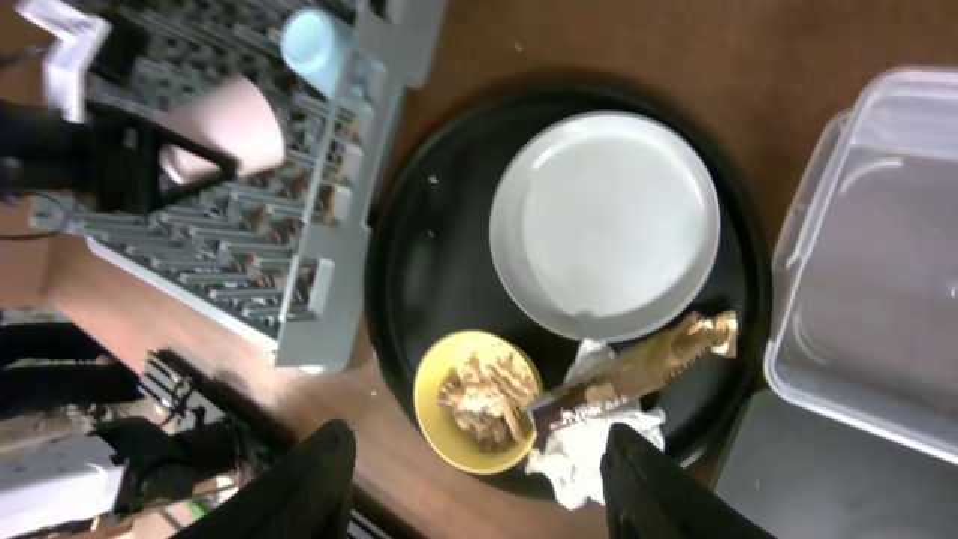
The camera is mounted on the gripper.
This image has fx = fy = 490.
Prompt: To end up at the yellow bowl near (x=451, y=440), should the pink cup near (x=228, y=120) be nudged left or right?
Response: Right

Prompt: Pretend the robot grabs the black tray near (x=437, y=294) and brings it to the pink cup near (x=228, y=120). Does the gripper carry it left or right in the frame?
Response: Left

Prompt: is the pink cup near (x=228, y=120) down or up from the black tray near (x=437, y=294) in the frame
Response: Up

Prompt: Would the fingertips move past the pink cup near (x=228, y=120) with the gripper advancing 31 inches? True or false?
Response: True

